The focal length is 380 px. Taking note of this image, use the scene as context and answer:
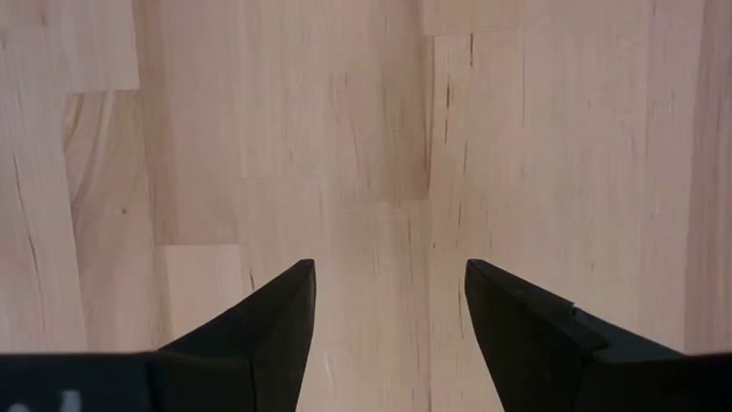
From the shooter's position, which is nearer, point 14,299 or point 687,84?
point 687,84

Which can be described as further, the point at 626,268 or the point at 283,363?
the point at 626,268

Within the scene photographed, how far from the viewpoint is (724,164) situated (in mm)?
159

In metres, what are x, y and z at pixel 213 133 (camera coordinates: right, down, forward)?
(-0.074, -0.035, 0.182)

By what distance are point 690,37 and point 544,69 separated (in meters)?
0.058

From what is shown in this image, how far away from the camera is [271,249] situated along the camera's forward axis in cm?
18.4

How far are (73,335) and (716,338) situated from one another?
1.037 ft

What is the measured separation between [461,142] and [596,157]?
0.058m

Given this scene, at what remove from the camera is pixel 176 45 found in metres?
0.180

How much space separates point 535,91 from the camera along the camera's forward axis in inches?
6.48

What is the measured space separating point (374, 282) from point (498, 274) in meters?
0.092

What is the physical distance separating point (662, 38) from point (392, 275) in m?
0.152

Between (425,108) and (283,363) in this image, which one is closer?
(283,363)

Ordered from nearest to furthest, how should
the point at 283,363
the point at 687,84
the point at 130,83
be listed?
the point at 283,363 → the point at 687,84 → the point at 130,83

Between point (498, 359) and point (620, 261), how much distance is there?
4.53 inches

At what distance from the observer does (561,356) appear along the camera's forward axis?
0.215 ft

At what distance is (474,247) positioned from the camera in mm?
174

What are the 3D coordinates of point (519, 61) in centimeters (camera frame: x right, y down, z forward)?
(6.7, -6.3, 16.4)

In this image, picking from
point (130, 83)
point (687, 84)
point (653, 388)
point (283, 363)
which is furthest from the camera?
point (130, 83)

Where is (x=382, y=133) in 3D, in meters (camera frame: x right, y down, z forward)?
(0.007, -0.033, 0.173)

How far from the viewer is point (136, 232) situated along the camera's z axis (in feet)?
0.627

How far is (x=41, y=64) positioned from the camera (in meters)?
0.189

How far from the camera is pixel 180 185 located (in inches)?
7.33
